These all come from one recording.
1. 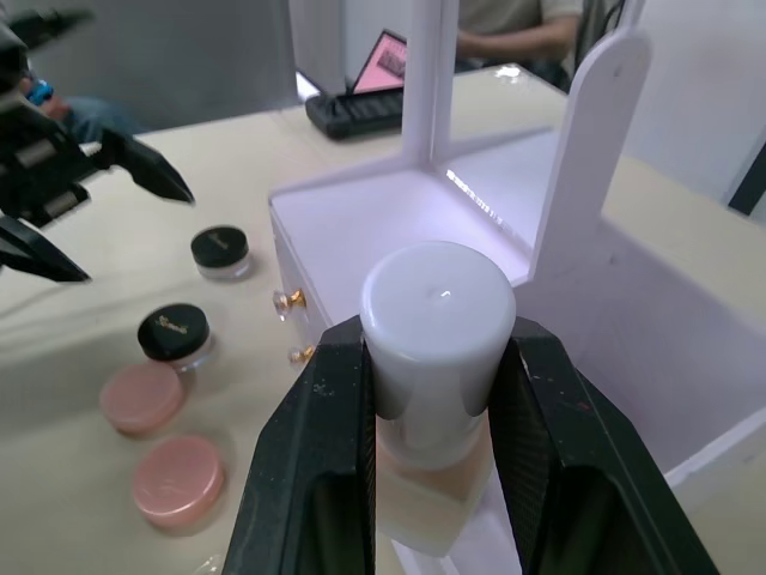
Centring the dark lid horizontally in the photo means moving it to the right.
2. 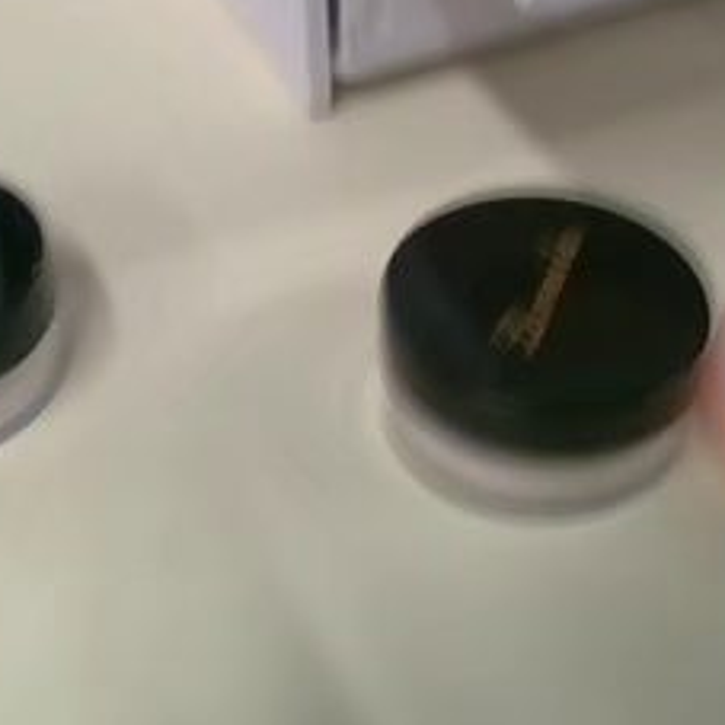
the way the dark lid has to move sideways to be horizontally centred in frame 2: left.
